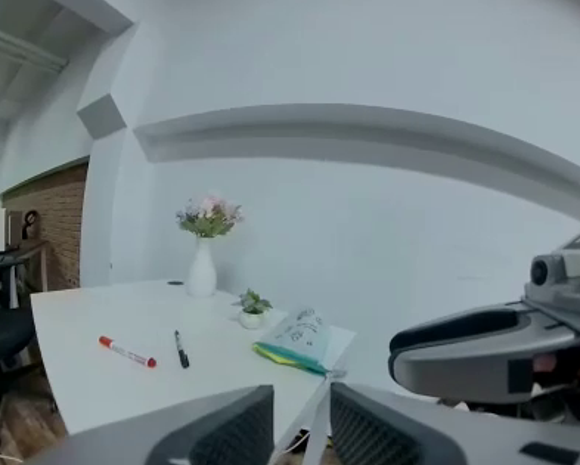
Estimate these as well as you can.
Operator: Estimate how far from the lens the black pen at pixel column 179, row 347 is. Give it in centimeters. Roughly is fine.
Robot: Estimated at 36 cm.
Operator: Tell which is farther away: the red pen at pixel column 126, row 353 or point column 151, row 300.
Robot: Point column 151, row 300 is deeper.
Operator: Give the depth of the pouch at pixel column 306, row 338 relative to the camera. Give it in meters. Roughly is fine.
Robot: 0.40 m from the camera.
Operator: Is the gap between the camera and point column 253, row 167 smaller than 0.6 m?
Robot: No
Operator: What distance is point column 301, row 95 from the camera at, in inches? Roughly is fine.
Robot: Maybe 31 in.
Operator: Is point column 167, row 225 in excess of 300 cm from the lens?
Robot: No
